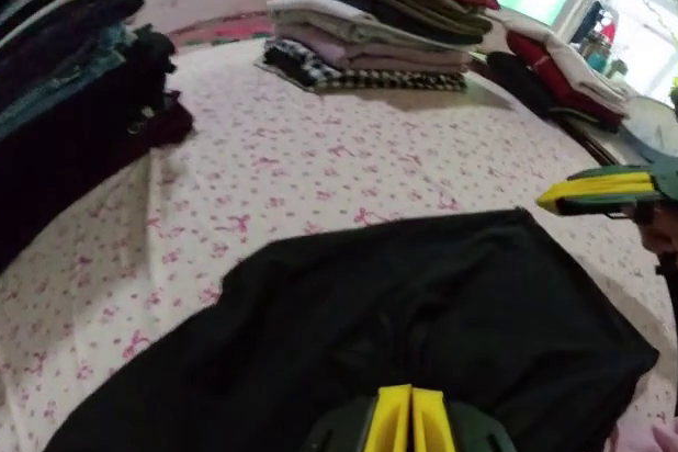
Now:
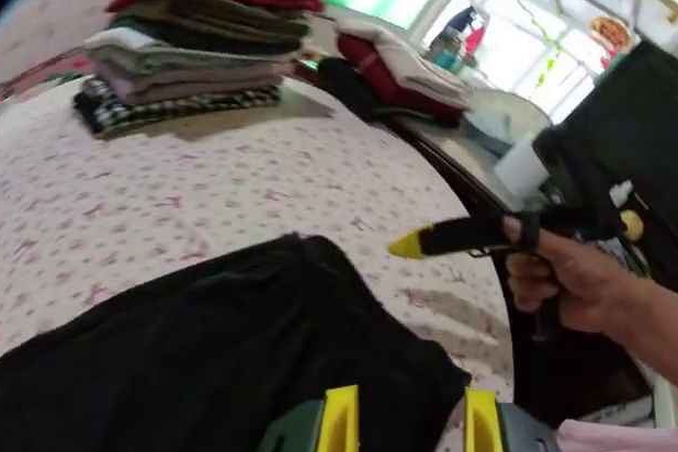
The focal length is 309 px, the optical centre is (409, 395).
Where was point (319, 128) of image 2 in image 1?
[507, 119]
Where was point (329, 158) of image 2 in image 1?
[524, 148]
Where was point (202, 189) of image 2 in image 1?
[434, 154]
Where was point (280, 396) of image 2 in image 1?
[534, 329]
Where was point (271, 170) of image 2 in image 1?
[485, 151]
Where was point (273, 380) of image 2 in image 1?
[529, 316]
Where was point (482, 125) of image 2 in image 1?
[637, 132]
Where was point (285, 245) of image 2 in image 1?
[520, 216]
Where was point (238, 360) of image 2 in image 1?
[504, 295]
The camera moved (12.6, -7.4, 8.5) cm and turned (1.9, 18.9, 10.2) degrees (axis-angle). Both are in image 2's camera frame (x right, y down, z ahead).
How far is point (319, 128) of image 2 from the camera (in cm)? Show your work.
Same point in image 1: (507, 119)
Lens distortion: too large to triangulate
Depth by eye ≈ 51.7 cm
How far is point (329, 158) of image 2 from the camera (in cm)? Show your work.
Same point in image 1: (524, 148)
Lens distortion: too large to triangulate
Depth by eye ≈ 47.4 cm
